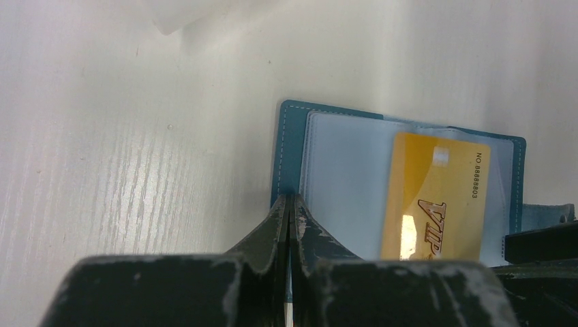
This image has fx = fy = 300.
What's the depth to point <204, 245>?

14.3 cm

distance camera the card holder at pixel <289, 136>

15.0 cm

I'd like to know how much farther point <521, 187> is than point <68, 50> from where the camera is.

5.5 cm

